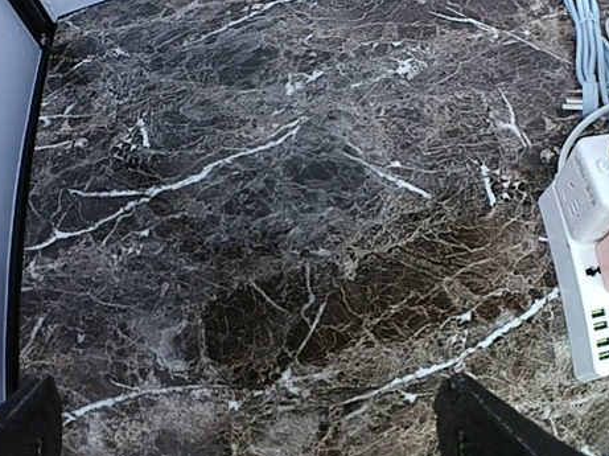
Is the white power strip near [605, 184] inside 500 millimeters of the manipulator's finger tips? Yes.
